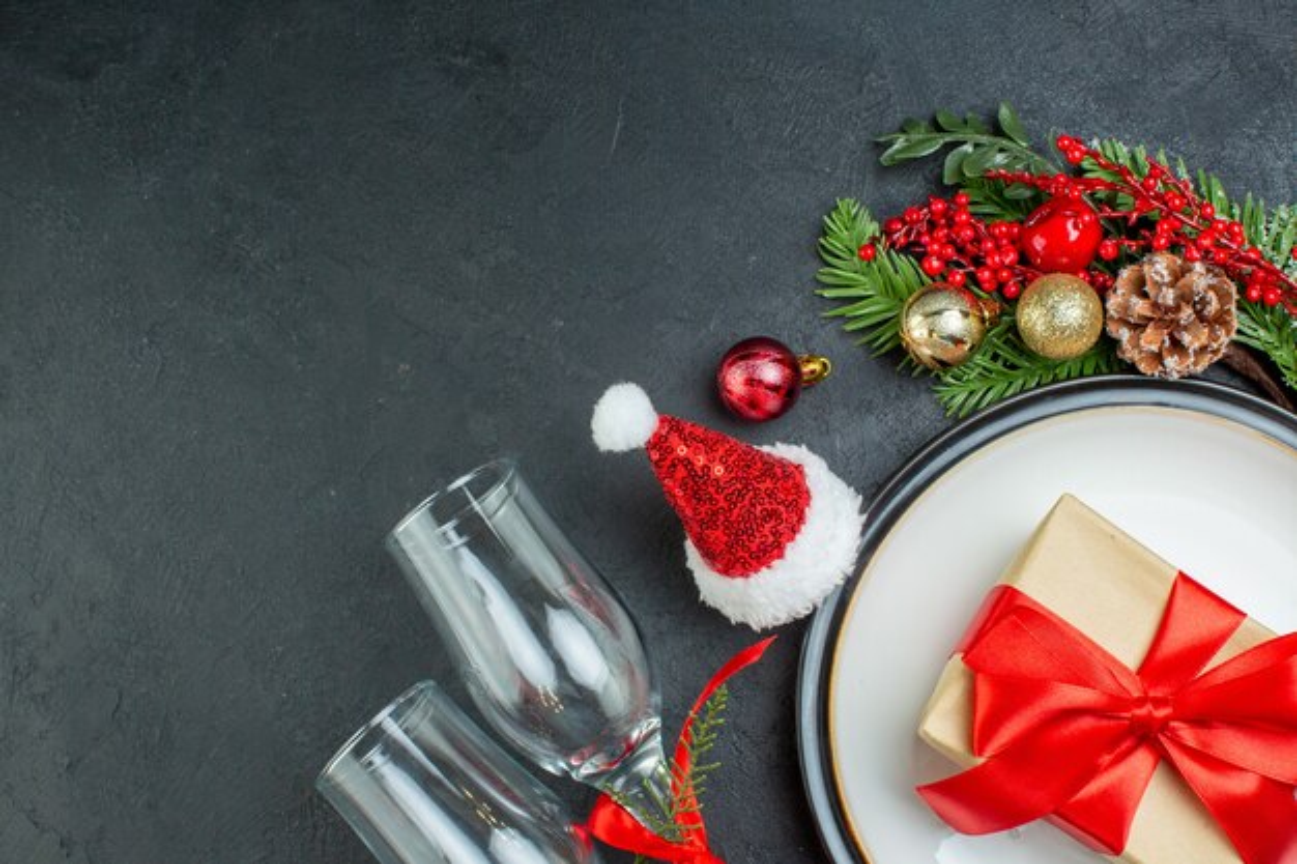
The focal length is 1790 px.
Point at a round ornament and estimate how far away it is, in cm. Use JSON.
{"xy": [765, 378], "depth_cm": 69.6}
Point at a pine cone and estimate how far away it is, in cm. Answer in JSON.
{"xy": [1171, 315], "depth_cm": 68.0}
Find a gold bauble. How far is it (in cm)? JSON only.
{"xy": [943, 324], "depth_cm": 68.7}
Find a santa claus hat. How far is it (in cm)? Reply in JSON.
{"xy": [742, 510], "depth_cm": 64.3}
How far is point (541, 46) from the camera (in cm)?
74.8
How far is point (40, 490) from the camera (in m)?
0.750
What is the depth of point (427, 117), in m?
0.748
